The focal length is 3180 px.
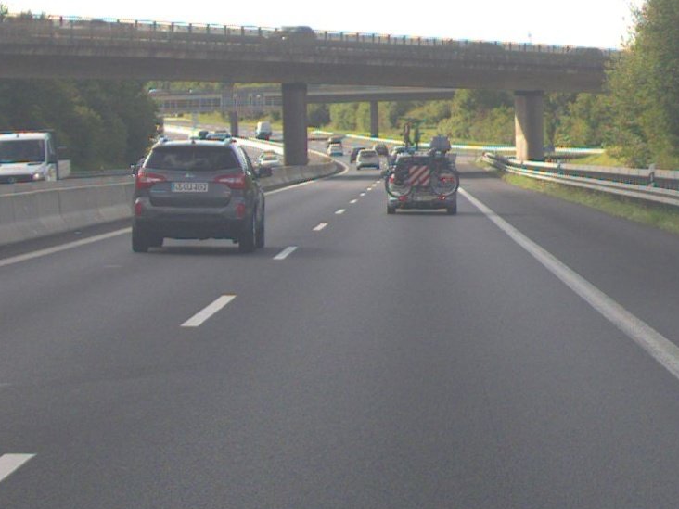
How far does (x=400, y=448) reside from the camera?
53.9 ft

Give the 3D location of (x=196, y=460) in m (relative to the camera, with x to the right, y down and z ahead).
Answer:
(-0.70, 1.00, 15.63)

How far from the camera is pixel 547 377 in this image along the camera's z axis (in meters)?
21.3

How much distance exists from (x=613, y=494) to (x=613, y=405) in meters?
4.92

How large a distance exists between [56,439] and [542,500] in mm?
3923

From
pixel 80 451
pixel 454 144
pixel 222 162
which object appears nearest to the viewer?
pixel 80 451

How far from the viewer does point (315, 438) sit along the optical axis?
1680 centimetres

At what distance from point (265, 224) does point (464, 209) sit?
32.0 m

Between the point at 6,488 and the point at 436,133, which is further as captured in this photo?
the point at 436,133

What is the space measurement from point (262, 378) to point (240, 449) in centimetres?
486

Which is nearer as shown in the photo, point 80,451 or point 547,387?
point 80,451

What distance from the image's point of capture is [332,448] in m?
16.4

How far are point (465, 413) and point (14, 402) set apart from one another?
2.70 meters

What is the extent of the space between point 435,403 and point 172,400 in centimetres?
163

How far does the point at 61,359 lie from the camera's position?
23.1m

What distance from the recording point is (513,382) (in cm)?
2095

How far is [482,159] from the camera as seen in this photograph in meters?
78.5

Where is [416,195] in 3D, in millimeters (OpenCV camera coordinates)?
(1893, -1459, 78998)

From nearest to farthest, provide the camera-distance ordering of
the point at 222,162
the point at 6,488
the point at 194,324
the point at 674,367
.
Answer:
1. the point at 6,488
2. the point at 674,367
3. the point at 194,324
4. the point at 222,162

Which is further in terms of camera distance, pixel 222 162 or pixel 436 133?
pixel 436 133

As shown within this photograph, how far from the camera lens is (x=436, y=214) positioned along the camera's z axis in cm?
7846

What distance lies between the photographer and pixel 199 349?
2444 cm

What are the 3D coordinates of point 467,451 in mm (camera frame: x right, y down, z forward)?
(655, 996, 16258)
